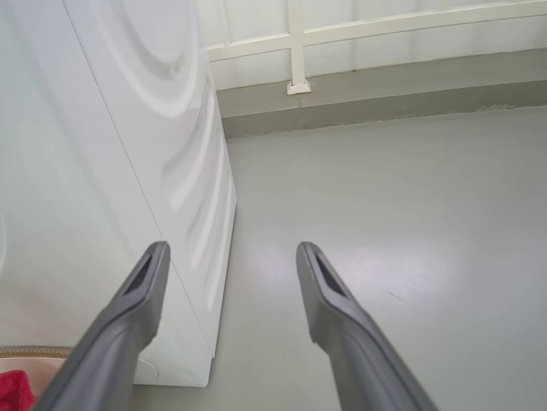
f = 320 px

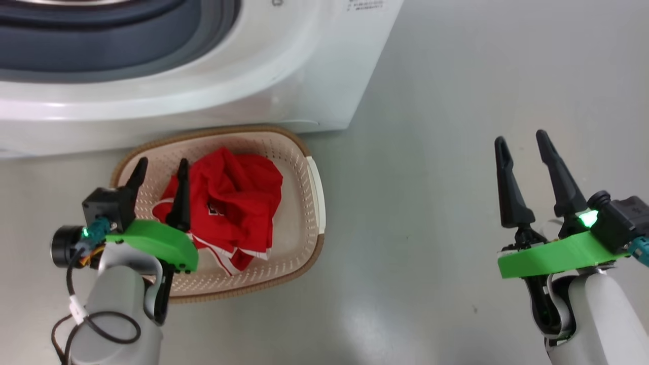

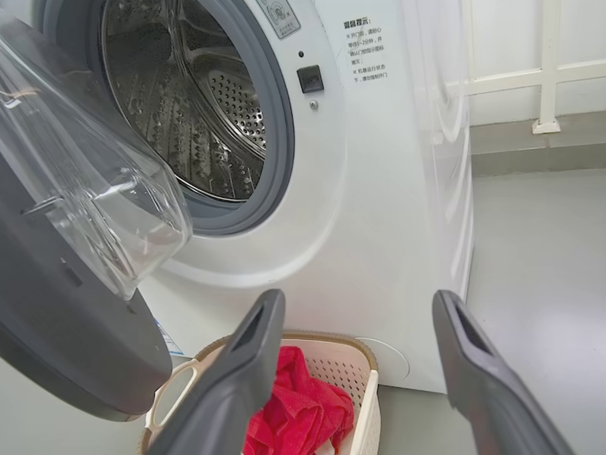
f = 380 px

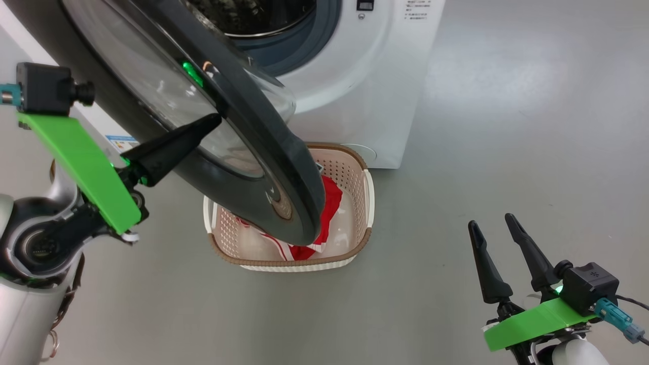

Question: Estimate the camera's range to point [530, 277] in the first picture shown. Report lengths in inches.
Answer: 23.2 inches

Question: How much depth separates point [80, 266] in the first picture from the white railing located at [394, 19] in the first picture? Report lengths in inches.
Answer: 32.0 inches

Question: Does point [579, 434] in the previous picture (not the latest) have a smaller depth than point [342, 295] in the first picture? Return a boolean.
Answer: False

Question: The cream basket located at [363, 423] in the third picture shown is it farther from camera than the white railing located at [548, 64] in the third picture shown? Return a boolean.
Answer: False

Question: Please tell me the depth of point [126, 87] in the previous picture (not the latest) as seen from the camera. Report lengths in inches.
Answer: 27.4 inches

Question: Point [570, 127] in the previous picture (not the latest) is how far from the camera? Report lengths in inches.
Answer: 44.0 inches

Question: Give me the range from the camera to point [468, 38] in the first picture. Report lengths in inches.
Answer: 47.3 inches

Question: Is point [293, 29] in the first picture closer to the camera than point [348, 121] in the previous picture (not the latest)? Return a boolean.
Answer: False

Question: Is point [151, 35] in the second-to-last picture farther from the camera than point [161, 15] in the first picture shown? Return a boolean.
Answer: True

